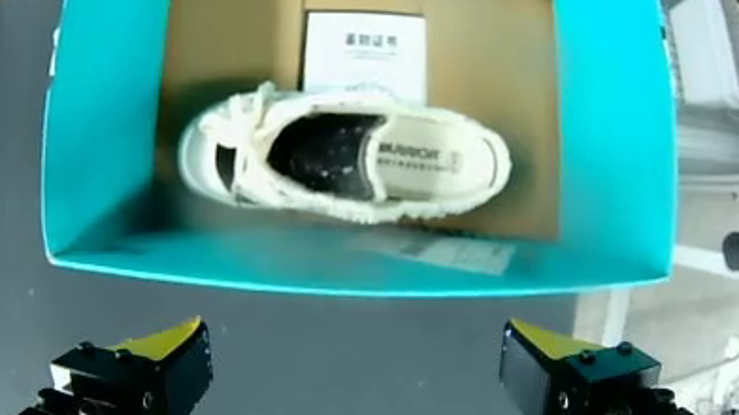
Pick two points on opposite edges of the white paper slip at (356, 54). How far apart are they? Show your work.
True size ~ 10.8 cm
Edges: (306, 51), (424, 60)
Size in pixels = sqrt((424 - 306)**2 + (60 - 51)**2) = 118 px
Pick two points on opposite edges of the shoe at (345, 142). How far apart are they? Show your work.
True size ~ 8.5 cm
Edges: (341, 220), (348, 92)
Size in pixels = sqrt((348 - 341)**2 + (220 - 92)**2) = 128 px
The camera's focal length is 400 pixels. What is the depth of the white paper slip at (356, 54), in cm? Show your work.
Depth = focal length * true size / size in pixels = 400 * 10.8 / 118 = 36.6 cm
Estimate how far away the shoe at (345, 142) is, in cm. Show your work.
Depth = focal length * true size / size in pixels = 400 * 8.5 / 128 = 26.6 cm
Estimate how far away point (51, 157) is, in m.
0.20
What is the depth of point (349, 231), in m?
0.33
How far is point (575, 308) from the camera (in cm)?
35.3
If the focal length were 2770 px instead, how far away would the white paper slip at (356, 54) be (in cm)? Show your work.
Depth = focal length * true size / size in pixels = 2770 * 10.8 / 118 = 253.5 cm
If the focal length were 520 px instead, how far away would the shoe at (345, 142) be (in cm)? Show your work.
Depth = focal length * true size / size in pixels = 520 * 8.5 / 128 = 34.5 cm
